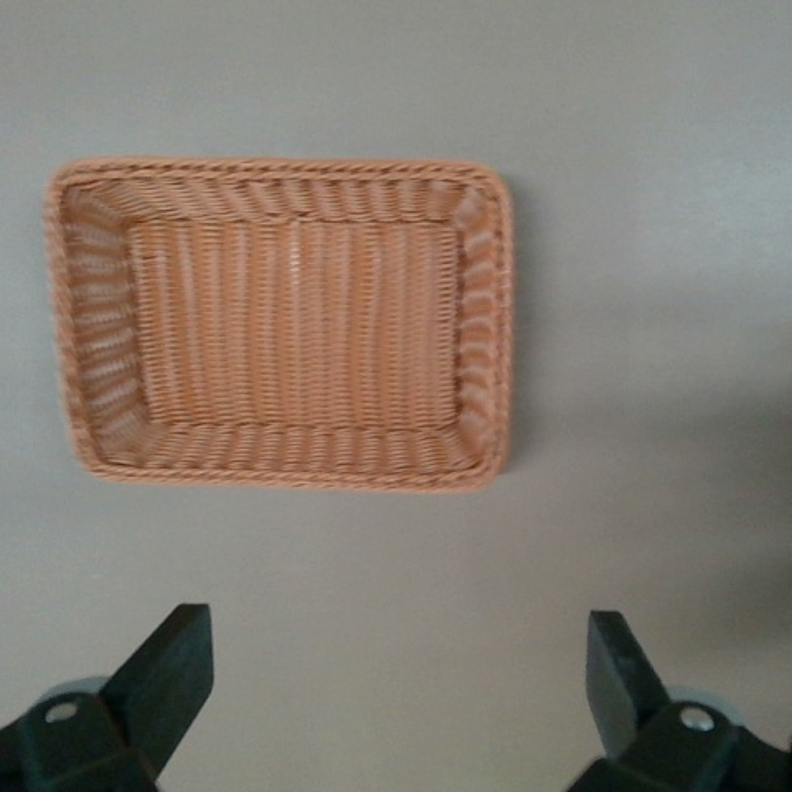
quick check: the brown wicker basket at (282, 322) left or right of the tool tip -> Left for the brown wicker basket at (282, 322).
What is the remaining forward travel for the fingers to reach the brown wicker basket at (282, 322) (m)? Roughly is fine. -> Something like 0.39 m.
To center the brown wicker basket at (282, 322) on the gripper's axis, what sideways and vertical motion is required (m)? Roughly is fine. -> You'd move 0.12 m to the left and 0.10 m up.
